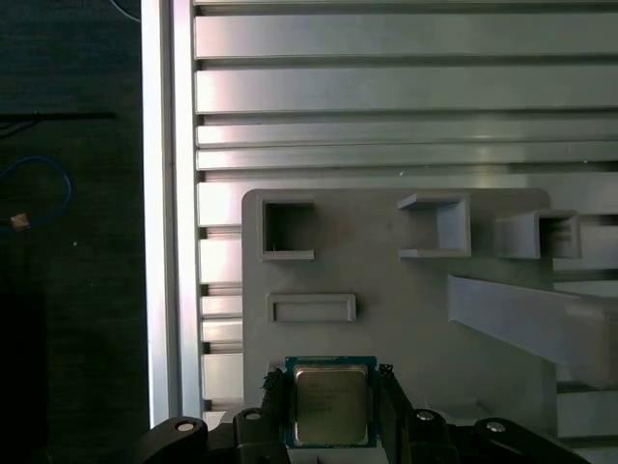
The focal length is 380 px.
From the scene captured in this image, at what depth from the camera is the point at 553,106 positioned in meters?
0.277

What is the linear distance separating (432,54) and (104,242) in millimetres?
1078

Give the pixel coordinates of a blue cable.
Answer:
[69, 186]

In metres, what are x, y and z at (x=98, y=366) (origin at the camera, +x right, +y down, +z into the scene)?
(-0.604, 0.371, 1.080)

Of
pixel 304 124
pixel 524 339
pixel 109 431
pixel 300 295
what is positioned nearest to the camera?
pixel 524 339

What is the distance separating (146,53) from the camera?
0.269 metres

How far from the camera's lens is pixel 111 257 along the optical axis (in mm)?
1097

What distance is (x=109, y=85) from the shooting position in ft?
3.634

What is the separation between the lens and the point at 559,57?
0.918 ft

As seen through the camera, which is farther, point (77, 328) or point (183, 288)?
point (77, 328)

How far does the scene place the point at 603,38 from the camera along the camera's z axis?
0.281 metres

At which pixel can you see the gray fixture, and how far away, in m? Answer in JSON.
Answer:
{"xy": [386, 289], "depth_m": 0.262}

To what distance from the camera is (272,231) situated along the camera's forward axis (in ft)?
0.822

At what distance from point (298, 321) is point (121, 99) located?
1112mm

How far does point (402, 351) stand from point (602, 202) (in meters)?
0.184

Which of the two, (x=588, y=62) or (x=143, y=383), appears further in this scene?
(x=143, y=383)

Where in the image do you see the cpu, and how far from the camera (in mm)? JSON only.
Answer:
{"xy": [332, 406], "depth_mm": 145}

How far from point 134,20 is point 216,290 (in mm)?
1166

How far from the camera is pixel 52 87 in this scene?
1.104 metres

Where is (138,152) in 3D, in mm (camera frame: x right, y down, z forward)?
(-498, -246, 1107)
